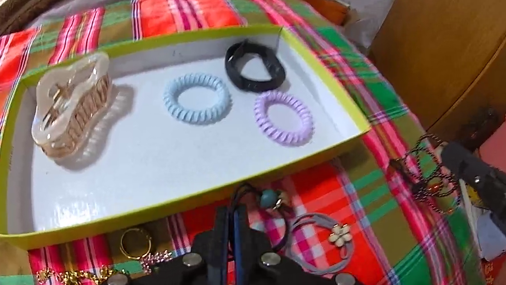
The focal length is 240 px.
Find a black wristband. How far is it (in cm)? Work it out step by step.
Pixel: (243, 49)
Endpoints: (225, 61), (285, 73)
Span in the image = sqrt((285 - 225)**2 + (73 - 61)**2) = 61 px
Physical span ~ 5.8 cm
Distance = focal length * physical span / span in the image = 240 * 5.8 / 61 = 22.8 cm
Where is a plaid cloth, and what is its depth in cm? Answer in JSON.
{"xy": [416, 257], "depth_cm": 14.8}
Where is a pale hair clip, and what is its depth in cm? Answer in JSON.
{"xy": [67, 121], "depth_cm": 13.4}
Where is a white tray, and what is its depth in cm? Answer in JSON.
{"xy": [143, 165], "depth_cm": 16.2}
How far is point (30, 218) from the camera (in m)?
0.124
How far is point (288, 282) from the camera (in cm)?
6.7
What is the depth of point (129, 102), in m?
0.190
